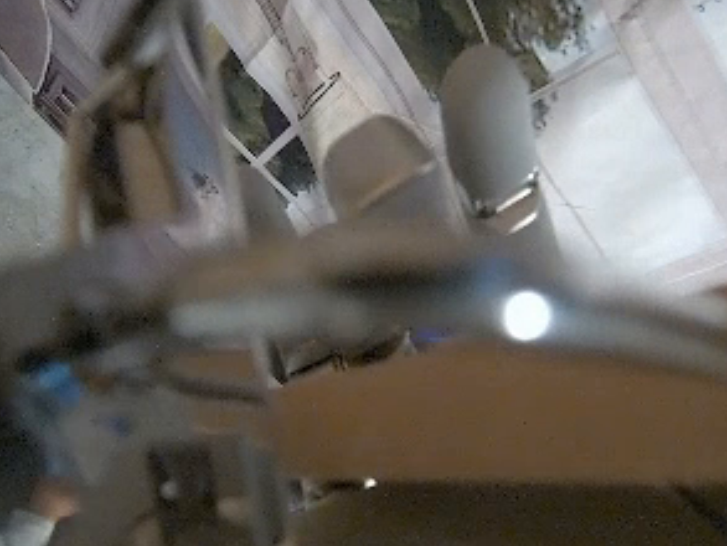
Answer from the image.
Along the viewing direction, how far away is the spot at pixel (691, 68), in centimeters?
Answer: approximately 32.7 cm
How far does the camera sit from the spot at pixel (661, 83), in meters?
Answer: approximately 0.338 m
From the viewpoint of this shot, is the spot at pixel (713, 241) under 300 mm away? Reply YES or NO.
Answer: NO
